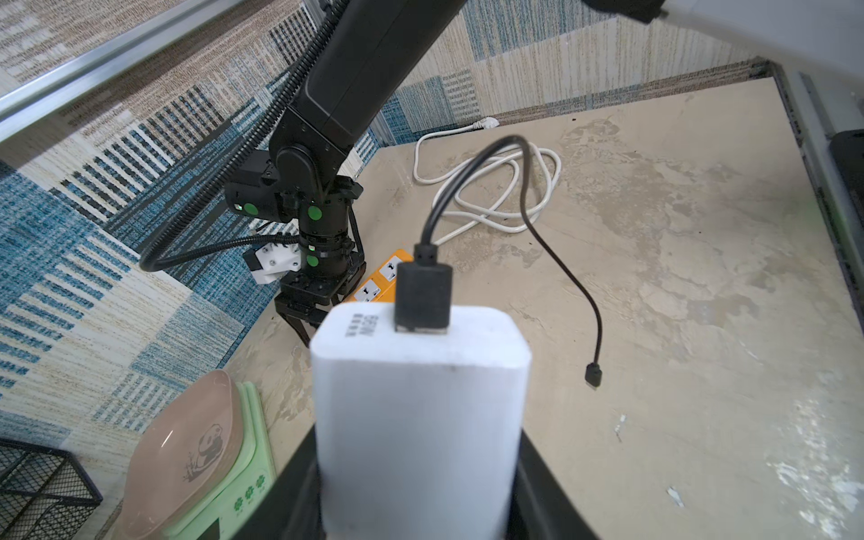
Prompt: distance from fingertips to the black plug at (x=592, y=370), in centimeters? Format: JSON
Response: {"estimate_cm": 25.3}

